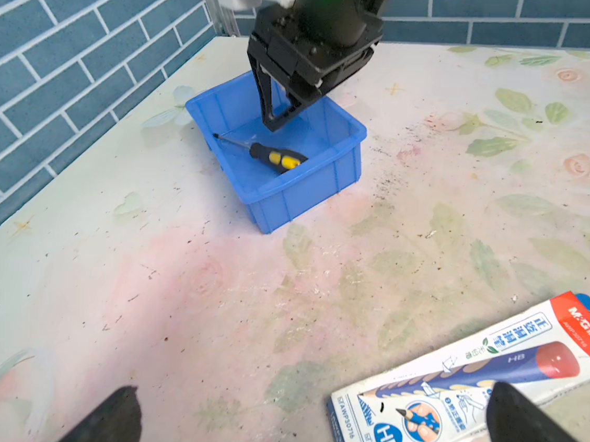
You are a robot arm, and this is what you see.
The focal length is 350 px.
Question: wrist view, how much up or down to line the jaws with the pencil box at (408,413)? Roughly is fine. Spell it out.
Answer: Thirteen centimetres down.

Question: Should the hand be moved left or right to match up with the screwdriver?
Answer: Left.

Question: Along the approach vector, what's the offset from the TCP to the pencil box at (408,413)? Roughly is fine. Spell it out.
Answer: Seven centimetres.

Question: From the tips of the fingers, how far forward along the approach axis is the screwdriver? Roughly is fine. Spell it out.
Answer: Thirty centimetres.

Question: Left or right of the gripper: the pencil box at (408,413)?
Answer: Right.

